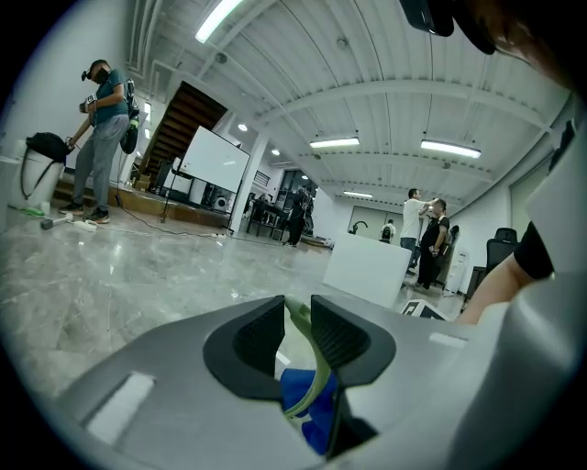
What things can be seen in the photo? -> There are black gripper jaws with something green and blue near them, several people, a whiteboard, a staircase, a black chair, a black bag and white box-like objects.
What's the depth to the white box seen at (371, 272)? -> The camera is 3.7 ft from the white box seen at (371, 272).
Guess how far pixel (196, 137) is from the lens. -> 5.6 ft from the camera.
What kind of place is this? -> It is a large indoor room with a shiny grey floor and a white ceiling with strip lights.
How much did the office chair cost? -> Can't tell from the photo.
